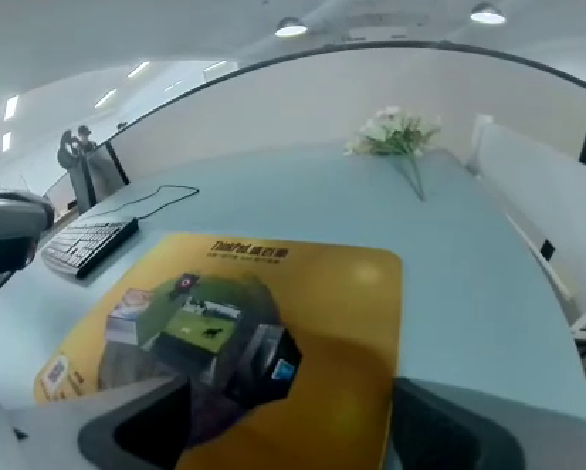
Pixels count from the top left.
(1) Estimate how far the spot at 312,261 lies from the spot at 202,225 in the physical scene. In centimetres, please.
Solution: 18.2 cm
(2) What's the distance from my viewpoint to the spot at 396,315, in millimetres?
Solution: 125 mm
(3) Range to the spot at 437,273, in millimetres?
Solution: 151 mm
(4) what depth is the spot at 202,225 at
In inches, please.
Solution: 11.3 in
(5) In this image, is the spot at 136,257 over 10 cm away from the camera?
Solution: Yes
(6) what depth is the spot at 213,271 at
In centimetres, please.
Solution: 19.0 cm
